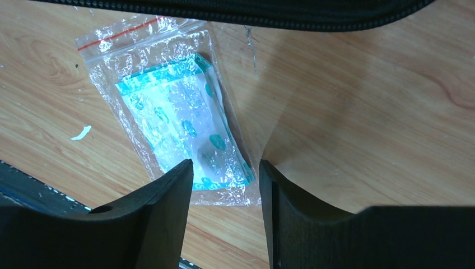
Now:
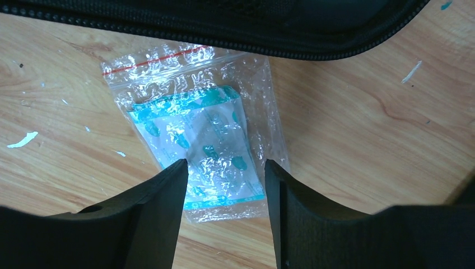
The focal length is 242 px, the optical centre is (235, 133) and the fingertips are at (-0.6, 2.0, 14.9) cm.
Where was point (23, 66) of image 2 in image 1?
[78, 66]
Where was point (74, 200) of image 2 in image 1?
[121, 191]
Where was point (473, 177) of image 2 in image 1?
out of view
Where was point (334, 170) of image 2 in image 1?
[381, 173]
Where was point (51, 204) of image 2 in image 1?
[105, 193]
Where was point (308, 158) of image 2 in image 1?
[347, 157]
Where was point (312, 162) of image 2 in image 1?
[353, 163]
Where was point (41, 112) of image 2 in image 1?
[92, 107]
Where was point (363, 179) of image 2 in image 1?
[423, 187]
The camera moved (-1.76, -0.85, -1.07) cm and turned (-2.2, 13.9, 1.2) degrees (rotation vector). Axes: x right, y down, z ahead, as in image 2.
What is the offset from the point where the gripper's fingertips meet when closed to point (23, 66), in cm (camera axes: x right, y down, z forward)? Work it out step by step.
Match in image 1: (78, 66)
Lens distortion: small
Without the rotation = (78, 66) rotated by (2.2, -13.9, -1.2) degrees = (-29, 44)
Parallax in x = -29 − 23 = -52 px
Pixels from centre = -29 − 235 = -264 px
Depth = (focal length × move right − pixels from centre × move ahead) ÷ parallax = (242 × (-1.76) − (-264) × (-1.07)) ÷ (-52) = (-425.92 − 282.48) ÷ (-52) = -708.4 ÷ (-52) = 13.6 cm
Right of the camera ≈ -12.1 cm
Down from the camera ≈ -3.8 cm
From the fingertips = (right, down, depth) − fingertips = (-12.1, -3.8, 13.6) − (-0.6, 2.0, 14.9) = (-11.5, -5.8, -1.3) cm
Between the fingers? no
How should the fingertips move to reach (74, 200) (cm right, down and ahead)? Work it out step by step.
Match in image 1: (121, 191)
Lens distortion: small
Without the rotation = (121, 191) rotated by (2.2, -13.9, -1.2) degrees = (41, 193)
Parallax in x = 41 − 74 = -33 px
Pixels from centre = 41 − 235 = -194 px
Depth = (focal length × move right − pixels from centre × move ahead) ÷ parallax = (242 × (-1.76) − (-194) × (-1.07)) ÷ (-33) = (-425.92 − 207.58) ÷ (-33) = -633.5 ÷ (-33) = 19.2 cm
Right of the camera ≈ -13.0 cm
Down from the camera ≈ 5.4 cm
From the fingertips = (right, down, depth) − fingertips = (-13.0, 5.4, 19.2) − (-0.6, 2.0, 14.9) = (-12.4, 3.4, 4.3) cm
Between the fingers? no
